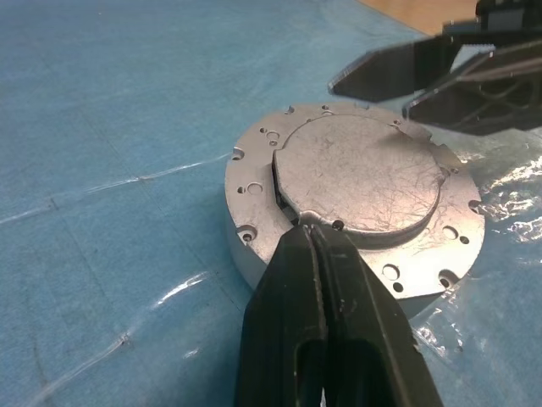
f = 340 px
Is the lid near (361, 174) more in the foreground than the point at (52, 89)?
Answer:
yes
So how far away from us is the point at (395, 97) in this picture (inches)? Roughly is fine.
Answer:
7 in
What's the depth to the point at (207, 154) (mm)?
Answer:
172 mm
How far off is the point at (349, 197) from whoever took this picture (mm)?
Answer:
112 mm
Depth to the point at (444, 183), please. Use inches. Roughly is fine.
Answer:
5 in
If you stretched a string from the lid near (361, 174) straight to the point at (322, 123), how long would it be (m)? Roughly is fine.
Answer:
0.03 m
